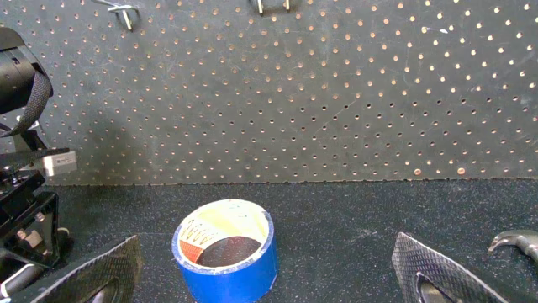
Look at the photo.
The lateral offset of the blue tape roll @ [224, 251] from the gripper fingertips is 5 cm left.
To be aimed dead at the blue tape roll @ [224, 251], I should move in my camera view down.
The estimated depth of the blue tape roll @ [224, 251] from the camera is 29 cm.
